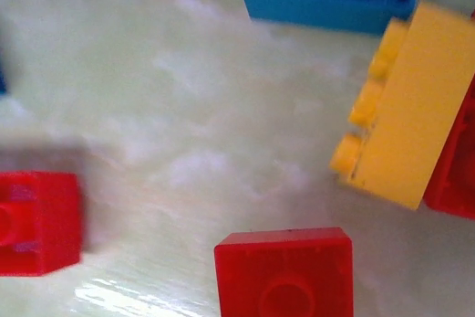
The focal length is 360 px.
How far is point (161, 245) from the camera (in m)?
0.126
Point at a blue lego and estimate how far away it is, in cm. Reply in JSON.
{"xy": [340, 6], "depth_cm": 9.9}
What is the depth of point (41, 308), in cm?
13.1
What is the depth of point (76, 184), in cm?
12.1
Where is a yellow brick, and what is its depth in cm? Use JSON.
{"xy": [443, 47], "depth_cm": 8.6}
